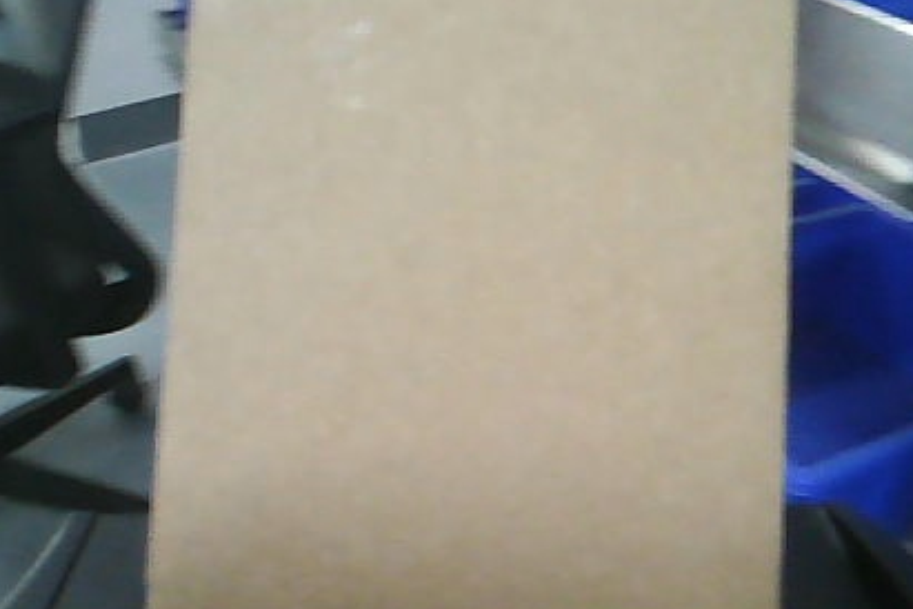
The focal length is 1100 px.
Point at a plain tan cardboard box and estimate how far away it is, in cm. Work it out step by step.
Location: (467, 527)
Edges: (175, 309), (783, 326)
Span in the image = sqrt((783 - 175)^2 + (326 - 309)^2) = 608 px
Real span: about 4.5 cm
Depth = focal length * real span / span in the image = 1100 * 4.5 / 608 = 8.1 cm
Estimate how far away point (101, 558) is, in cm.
9.0
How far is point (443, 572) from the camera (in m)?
0.079
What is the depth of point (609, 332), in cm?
8.1
